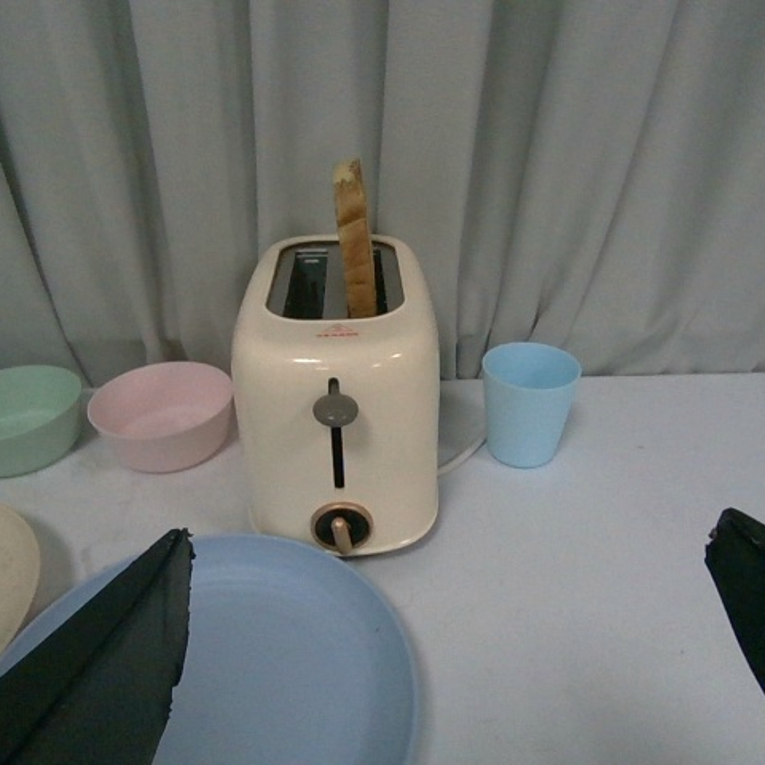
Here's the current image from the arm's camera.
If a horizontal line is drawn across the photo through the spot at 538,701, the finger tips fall above it.
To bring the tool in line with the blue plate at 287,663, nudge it left.
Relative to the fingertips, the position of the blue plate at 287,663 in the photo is lower.
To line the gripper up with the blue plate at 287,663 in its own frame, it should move 6 cm to the left and 25 cm down.
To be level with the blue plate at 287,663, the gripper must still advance 16 cm.
